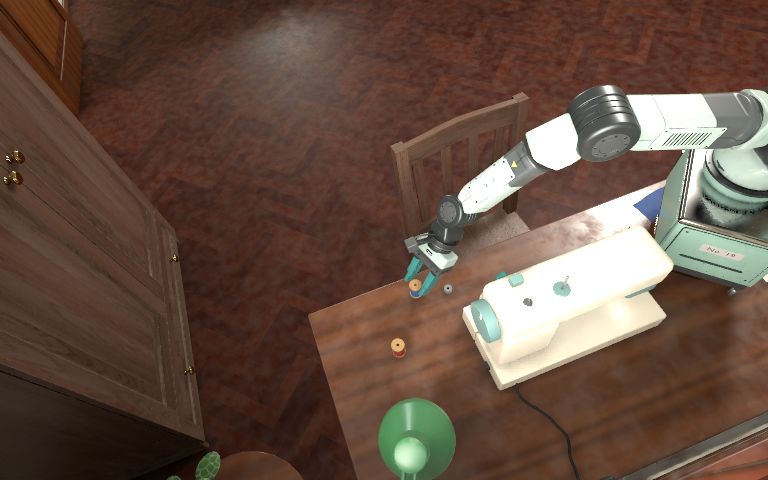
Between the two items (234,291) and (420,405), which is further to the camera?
(234,291)

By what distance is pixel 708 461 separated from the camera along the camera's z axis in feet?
1.92

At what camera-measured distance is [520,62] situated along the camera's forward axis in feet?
8.90

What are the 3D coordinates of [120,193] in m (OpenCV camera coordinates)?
(-0.986, -0.174, 1.746)

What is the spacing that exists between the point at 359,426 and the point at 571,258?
0.57 metres

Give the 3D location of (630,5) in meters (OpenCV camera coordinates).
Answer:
(1.527, -1.453, 2.891)

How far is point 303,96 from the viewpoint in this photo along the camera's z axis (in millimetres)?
2744

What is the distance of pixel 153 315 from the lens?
5.449 ft

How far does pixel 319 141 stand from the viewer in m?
2.54

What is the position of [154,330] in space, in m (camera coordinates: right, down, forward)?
(-0.799, 0.315, 1.624)

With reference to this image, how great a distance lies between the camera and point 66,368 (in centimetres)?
108.1

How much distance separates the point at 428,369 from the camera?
1067 mm

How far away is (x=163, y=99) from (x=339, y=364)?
8.028ft

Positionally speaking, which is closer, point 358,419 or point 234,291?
point 358,419

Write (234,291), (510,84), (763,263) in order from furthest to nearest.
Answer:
(510,84), (234,291), (763,263)

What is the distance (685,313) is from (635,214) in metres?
0.28

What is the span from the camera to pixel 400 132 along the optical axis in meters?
2.51

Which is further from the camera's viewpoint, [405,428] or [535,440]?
[535,440]

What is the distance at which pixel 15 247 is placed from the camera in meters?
1.06

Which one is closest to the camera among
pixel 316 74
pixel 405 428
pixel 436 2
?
pixel 405 428

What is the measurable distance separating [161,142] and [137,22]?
1310 mm

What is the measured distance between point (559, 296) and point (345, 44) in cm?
256.2

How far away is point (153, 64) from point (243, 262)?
5.758 ft
